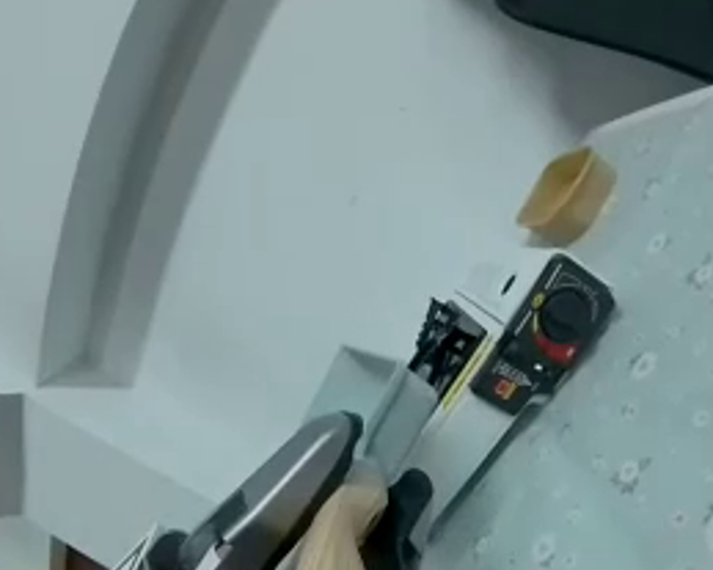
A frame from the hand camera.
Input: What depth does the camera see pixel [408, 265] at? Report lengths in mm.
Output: 753 mm
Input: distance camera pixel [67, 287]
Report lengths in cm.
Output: 71.2 cm
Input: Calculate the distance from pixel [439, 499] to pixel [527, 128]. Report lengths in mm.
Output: 618 mm
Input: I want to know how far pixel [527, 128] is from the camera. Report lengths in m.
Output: 0.705 m
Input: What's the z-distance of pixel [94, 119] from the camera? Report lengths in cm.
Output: 62.2 cm
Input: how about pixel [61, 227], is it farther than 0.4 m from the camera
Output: Yep
